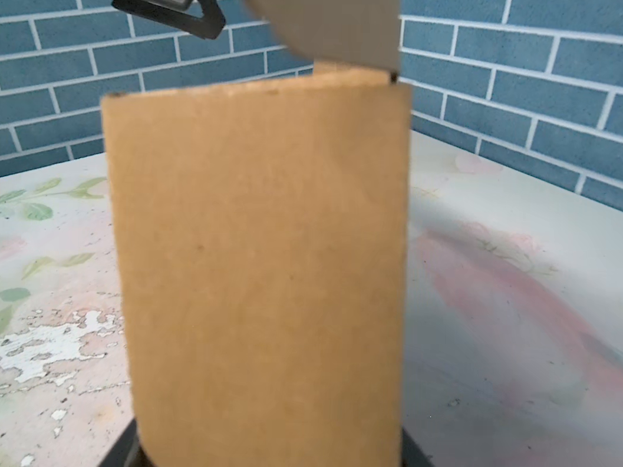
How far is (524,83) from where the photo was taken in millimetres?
482

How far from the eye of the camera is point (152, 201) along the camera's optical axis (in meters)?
0.061

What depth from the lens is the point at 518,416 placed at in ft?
0.789

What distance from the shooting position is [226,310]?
2.54 inches

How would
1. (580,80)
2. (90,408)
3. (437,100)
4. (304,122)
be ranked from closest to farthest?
(304,122) → (90,408) → (580,80) → (437,100)

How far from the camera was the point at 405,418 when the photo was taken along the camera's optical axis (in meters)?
0.235

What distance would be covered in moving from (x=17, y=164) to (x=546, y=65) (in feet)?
2.238

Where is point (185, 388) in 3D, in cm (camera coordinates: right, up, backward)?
(-2.2, -2.5, -6.8)

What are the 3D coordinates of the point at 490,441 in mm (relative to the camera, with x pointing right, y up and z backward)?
(89, -99, -228)

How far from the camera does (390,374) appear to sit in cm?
6.9

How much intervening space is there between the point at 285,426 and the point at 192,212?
37mm

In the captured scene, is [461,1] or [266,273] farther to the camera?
[461,1]

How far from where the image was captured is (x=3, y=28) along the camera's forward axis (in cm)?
44.3

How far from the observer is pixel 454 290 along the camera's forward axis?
321 mm

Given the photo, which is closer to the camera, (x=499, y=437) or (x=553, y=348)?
(x=499, y=437)

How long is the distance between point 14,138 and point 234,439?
0.614 metres

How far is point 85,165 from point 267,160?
20.96 inches

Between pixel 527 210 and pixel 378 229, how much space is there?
0.401 metres

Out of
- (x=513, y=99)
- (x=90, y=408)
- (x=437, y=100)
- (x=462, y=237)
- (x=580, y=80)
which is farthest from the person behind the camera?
(x=437, y=100)

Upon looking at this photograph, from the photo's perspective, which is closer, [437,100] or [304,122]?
[304,122]

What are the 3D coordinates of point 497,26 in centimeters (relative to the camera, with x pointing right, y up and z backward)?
(21.3, 22.8, -48.6)

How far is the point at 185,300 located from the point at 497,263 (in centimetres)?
32.9

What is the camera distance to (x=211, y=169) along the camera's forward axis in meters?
0.059
